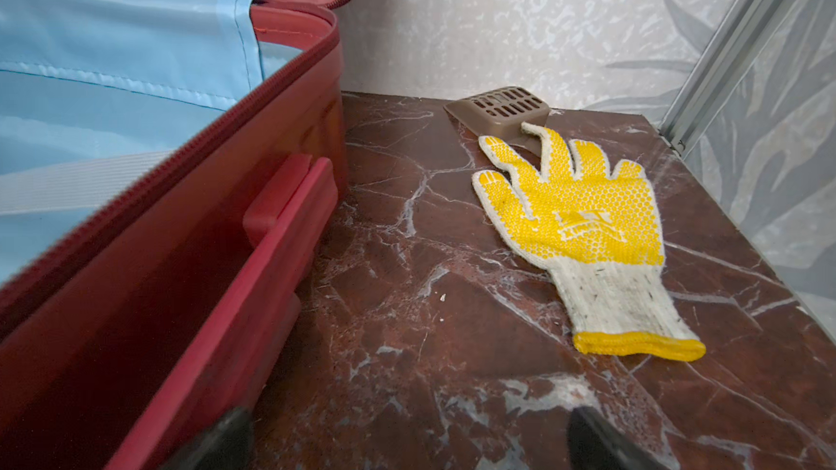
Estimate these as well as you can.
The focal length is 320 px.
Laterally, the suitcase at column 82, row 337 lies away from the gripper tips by 8 centimeters to the left.
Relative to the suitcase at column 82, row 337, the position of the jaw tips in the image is lower.
